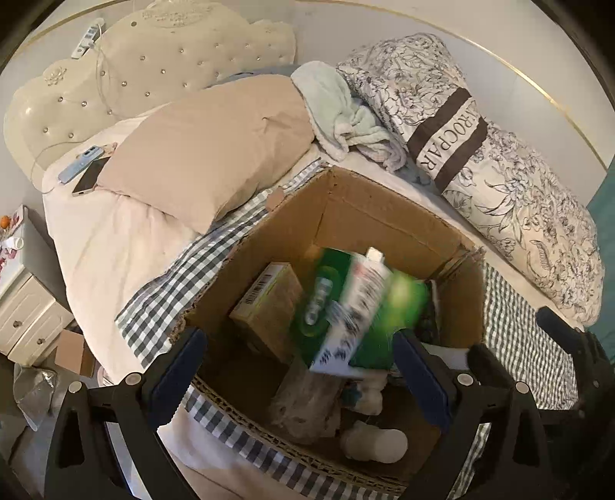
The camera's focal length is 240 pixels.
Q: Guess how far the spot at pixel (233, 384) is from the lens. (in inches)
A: Roughly 9.4 in.
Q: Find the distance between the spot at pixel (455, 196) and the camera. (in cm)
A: 44.3 cm, roughly.
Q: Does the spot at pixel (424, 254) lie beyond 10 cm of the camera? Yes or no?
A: yes
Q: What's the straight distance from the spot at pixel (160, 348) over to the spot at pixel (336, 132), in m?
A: About 0.551 m, straight-line.
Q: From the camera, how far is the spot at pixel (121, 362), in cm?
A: Looks like 22.5 cm.
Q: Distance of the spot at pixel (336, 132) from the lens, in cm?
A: Roughly 49.9 cm.
